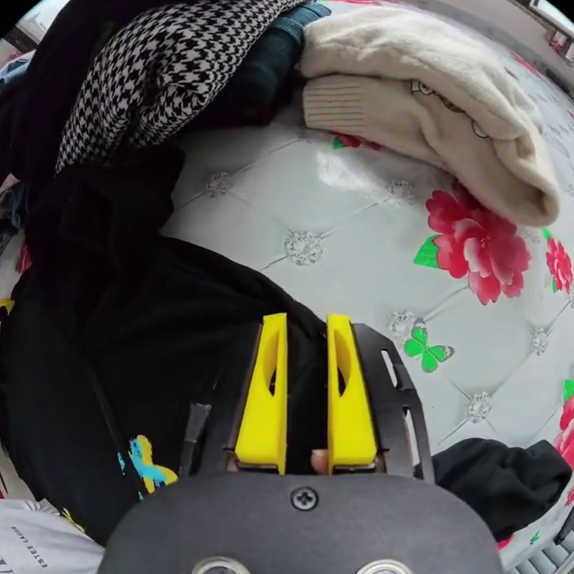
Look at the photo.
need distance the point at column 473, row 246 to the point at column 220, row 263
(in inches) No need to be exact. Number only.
10
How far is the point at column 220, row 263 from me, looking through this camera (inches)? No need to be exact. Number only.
8
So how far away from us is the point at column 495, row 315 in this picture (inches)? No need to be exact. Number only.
7
